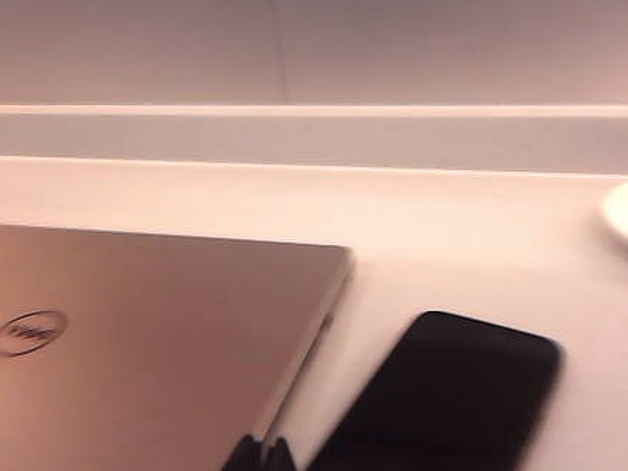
Find the distance between the surface at (32, 117) and the camera. The camera is 66.5 cm from the surface at (32, 117).
closer to camera: the surface at (408, 69) or the surface at (320, 425)? the surface at (320, 425)
Checking: how far is the surface at (550, 392) from my camera right now? Maybe 30.8 cm.
At what distance from the camera does the surface at (218, 258) appear? The camera is 42.5 cm from the surface at (218, 258).
Can you tell how far the surface at (535, 226) is from the camera? Roughly 45.3 cm from the viewpoint.
How far away from the viewer does the surface at (525, 84) sit? Roughly 50.7 cm.
